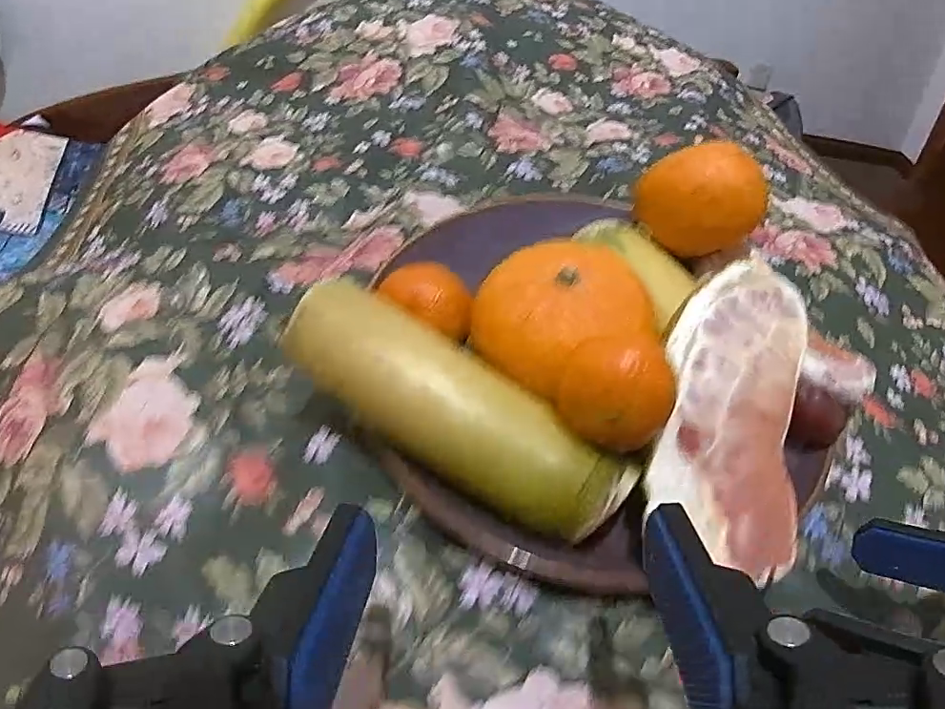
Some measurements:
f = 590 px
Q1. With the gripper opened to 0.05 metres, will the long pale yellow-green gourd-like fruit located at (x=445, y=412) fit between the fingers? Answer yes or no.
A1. Yes.

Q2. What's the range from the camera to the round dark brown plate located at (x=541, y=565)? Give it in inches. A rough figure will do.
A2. Approximately 6 inches.

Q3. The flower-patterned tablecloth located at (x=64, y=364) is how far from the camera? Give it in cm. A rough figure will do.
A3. Approximately 19 centimetres.

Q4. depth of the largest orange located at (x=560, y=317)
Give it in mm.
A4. Approximately 181 millimetres.

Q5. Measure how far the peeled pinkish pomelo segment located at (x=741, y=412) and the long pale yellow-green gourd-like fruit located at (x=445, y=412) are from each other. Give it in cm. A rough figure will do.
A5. Approximately 9 centimetres.

